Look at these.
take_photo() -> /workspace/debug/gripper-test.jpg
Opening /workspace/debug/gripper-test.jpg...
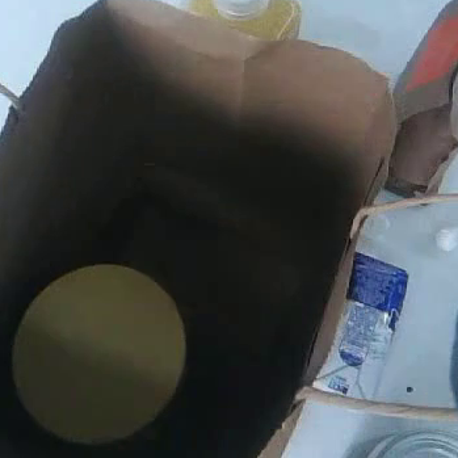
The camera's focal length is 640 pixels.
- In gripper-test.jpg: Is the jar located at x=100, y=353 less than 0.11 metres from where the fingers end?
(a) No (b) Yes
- a
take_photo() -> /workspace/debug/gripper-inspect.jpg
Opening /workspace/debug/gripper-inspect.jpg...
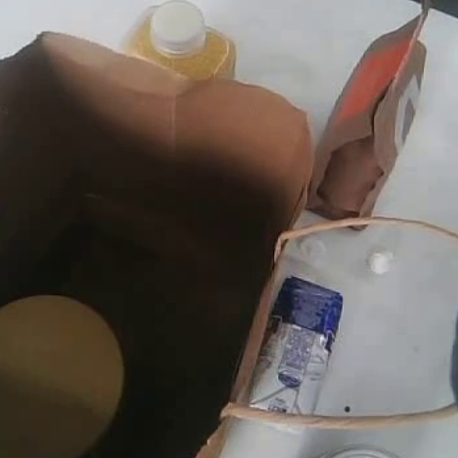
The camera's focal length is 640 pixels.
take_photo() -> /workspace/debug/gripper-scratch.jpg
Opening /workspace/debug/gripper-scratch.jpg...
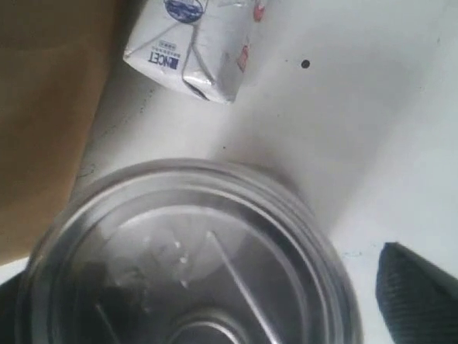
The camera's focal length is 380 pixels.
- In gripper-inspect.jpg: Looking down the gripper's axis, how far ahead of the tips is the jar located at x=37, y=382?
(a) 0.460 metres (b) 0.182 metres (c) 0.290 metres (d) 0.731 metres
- b
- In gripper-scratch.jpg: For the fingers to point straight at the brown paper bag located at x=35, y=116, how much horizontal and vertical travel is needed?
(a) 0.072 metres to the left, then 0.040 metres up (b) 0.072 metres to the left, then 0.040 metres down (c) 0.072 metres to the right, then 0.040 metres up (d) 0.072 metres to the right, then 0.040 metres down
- a
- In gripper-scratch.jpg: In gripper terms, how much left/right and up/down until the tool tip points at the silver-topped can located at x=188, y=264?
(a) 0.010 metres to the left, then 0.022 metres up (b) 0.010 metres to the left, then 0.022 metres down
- a
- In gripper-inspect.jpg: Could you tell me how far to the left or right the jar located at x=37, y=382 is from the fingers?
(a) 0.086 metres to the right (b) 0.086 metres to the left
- b
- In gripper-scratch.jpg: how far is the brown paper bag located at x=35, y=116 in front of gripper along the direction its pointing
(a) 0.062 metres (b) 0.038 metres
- b
